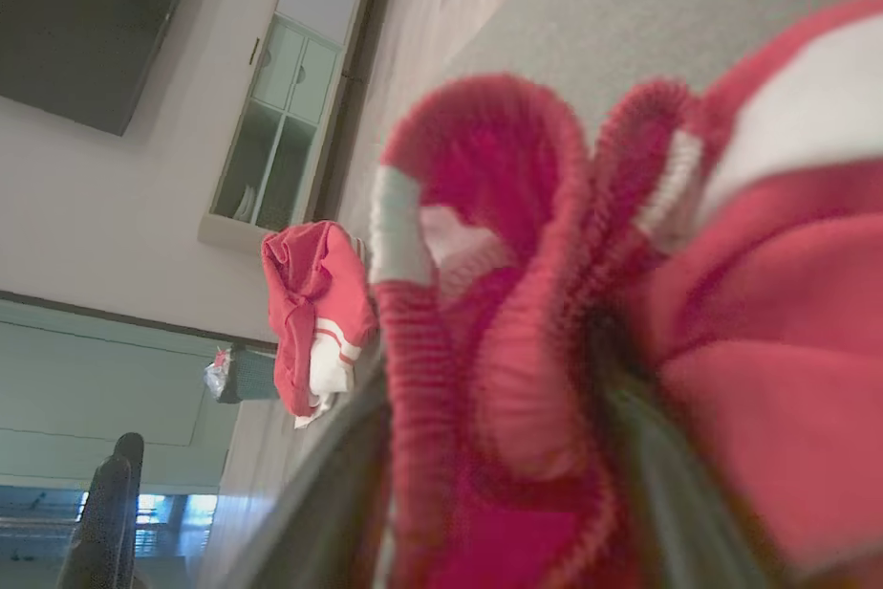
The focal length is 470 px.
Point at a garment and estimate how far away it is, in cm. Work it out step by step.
Pixel: (322, 315)
Edge pixels: (312, 224), (330, 400)
Apparent size = √((330 − 312)² + (400 − 224)²) = 177 px
Actual size ≈ 14.9 cm
Depth = focal length × actual size ÷ apparent size = 470 × 14.9 ÷ 177 = 39.6 cm
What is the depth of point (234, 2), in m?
2.349
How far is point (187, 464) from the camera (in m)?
2.186
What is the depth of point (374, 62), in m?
2.358
